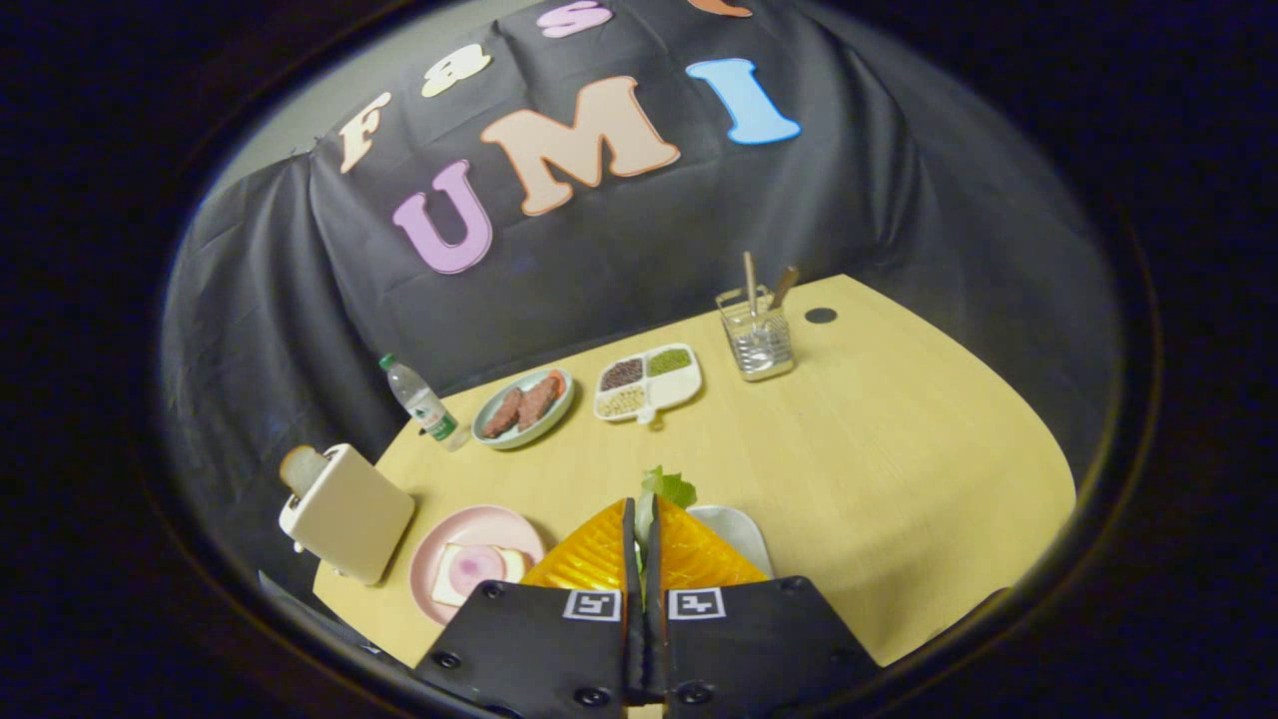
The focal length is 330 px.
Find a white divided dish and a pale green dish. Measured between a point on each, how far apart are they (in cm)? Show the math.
White divided dish: at (667, 390), depth ≈ 45.5 cm
Pale green dish: at (516, 437), depth ≈ 45.7 cm
Difference in the image plane ≈ 23.9 cm
Depth difference = 45.7 − 45.5 = 0.2 cm
Distance = √(difference in the image plane² + depth difference²) = √(23.9² + 0.2²) = 23.9 cm
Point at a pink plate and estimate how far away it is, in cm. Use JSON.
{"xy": [476, 525], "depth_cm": 33.0}
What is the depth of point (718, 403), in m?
0.416
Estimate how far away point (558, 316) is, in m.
0.783
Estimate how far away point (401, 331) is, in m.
0.781
